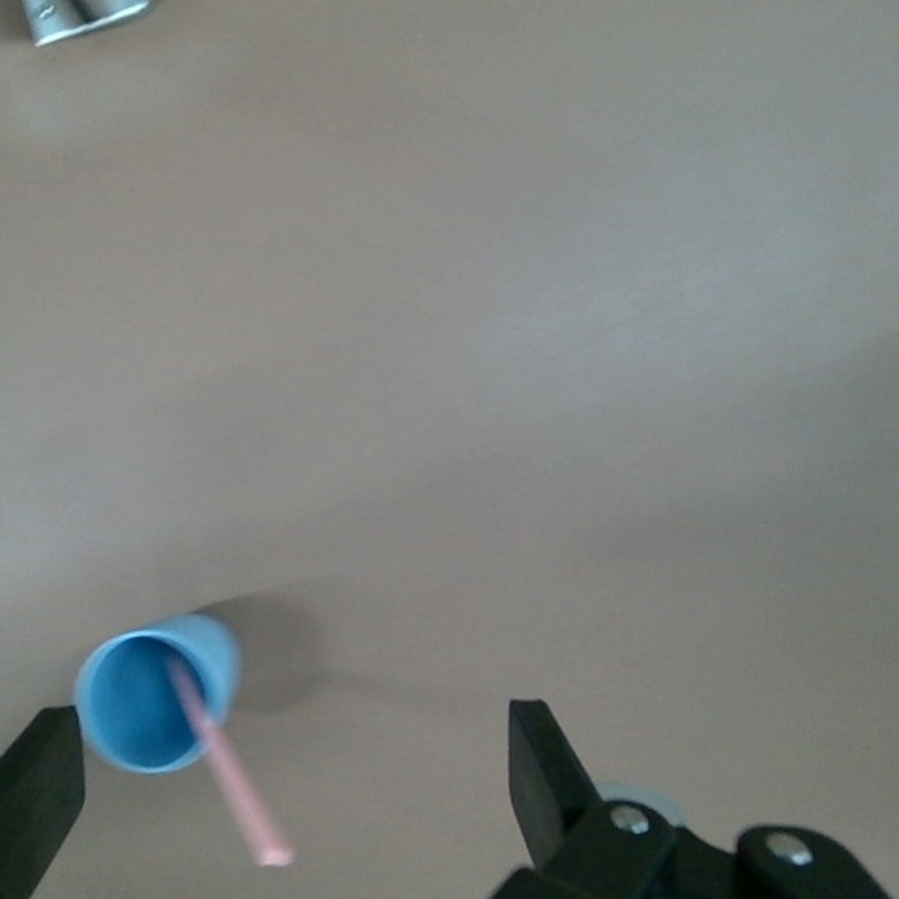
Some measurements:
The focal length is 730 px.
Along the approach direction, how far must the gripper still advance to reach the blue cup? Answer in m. 0.260m
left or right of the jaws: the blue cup left
